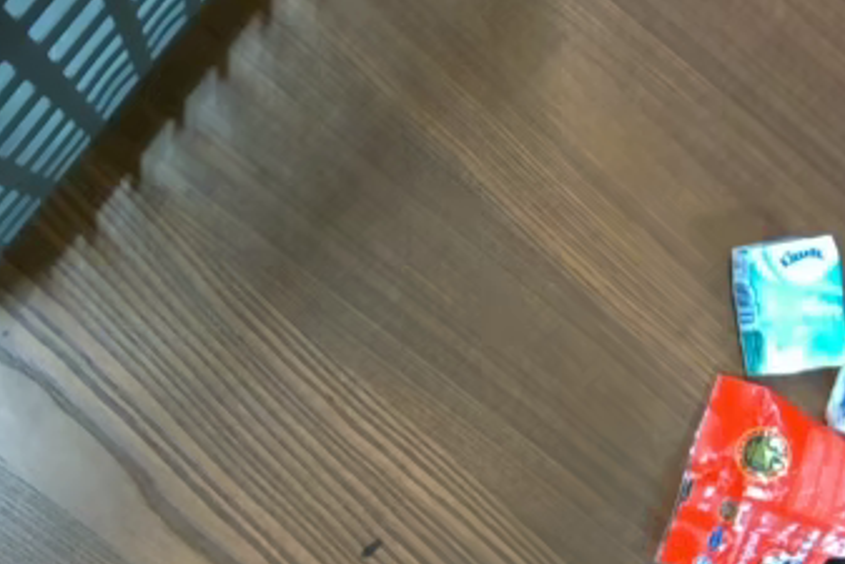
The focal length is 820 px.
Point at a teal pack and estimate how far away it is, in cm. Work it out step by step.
Position in the image: (788, 269)
Opposite edges: (782, 240), (799, 372)
Apparent size = √((799 - 782)² + (372 - 240)²) = 133 px
Physical size ≈ 7.2 cm
Depth = focal length × physical size / apparent size = 820 × 7.2 / 133 = 44.4 cm
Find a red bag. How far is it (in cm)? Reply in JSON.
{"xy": [798, 500], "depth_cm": 45.8}
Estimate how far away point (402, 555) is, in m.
0.443
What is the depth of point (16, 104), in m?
0.260
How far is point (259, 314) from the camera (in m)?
0.432
